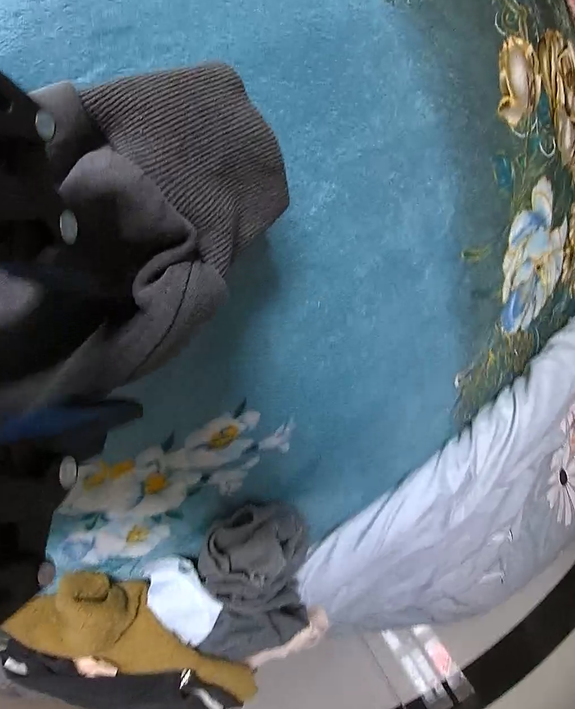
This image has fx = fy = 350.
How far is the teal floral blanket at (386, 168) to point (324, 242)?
Around 6.3 centimeters.
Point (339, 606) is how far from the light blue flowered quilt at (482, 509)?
Straight line: 29.6 centimeters.
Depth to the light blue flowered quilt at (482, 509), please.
Roughly 50.7 centimeters from the viewpoint.
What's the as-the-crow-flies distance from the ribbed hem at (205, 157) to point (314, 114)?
Just about 7.8 centimeters.
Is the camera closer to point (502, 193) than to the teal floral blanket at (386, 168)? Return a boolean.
False
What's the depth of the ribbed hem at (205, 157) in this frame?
About 11.1 centimeters.
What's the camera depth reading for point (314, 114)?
The depth is 14.9 centimeters.
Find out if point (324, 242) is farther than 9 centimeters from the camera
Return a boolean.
True
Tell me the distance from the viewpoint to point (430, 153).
Approximately 19.5 centimeters.
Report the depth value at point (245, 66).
12.1 centimeters, roughly.
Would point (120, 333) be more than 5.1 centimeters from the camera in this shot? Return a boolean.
True
